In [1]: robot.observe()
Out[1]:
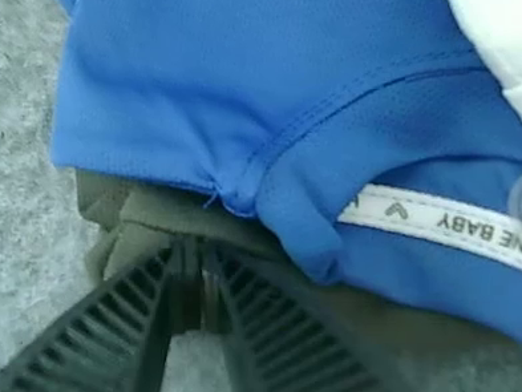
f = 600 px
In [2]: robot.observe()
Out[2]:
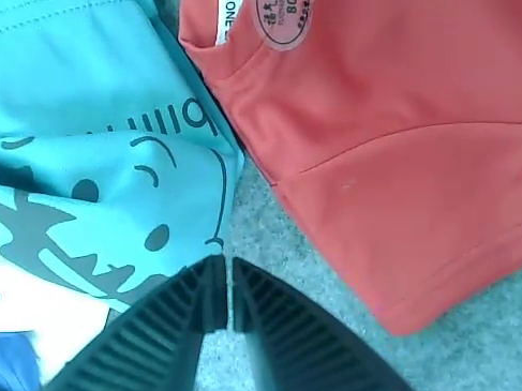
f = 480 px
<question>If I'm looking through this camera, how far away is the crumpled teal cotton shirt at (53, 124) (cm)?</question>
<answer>17 centimeters</answer>
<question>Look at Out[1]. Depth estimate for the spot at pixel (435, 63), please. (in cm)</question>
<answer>12 centimeters</answer>
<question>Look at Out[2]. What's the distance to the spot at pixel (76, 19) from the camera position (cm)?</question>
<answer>18 centimeters</answer>
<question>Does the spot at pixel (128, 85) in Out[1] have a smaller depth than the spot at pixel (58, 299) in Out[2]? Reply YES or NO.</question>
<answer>YES</answer>
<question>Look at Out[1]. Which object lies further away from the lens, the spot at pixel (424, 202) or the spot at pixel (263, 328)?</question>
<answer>The spot at pixel (424, 202)</answer>
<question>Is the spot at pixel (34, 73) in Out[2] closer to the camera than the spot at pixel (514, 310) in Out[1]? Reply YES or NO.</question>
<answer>NO</answer>
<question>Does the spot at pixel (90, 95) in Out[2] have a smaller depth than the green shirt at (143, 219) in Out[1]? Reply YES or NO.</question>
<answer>NO</answer>
